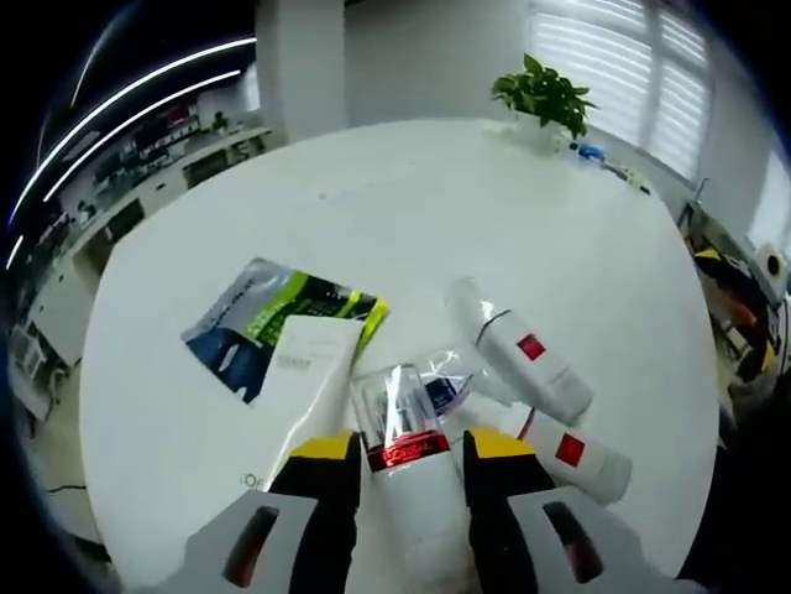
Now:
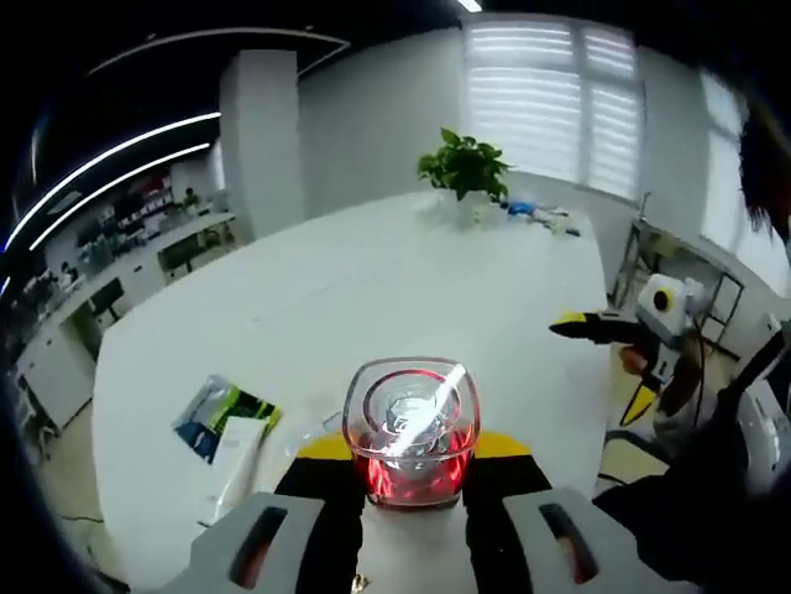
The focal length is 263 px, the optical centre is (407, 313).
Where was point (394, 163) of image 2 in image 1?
[448, 92]
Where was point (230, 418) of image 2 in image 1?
[290, 319]
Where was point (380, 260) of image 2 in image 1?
[469, 161]
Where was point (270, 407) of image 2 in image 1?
[366, 300]
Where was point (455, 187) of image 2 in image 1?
[539, 113]
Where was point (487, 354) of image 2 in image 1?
[620, 274]
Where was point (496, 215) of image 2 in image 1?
[568, 154]
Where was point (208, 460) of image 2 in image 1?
[244, 396]
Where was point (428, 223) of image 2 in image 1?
[499, 145]
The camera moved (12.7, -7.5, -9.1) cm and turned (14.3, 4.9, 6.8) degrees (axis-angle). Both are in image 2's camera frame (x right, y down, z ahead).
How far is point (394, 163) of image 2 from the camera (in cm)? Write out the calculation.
Same point in image 1: (448, 92)
Lens distortion: too large to triangulate
Depth by eye: about 252.2 cm
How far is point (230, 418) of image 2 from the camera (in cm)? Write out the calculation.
Same point in image 1: (290, 319)
Lens distortion: too large to triangulate
Depth by eye: about 25.8 cm
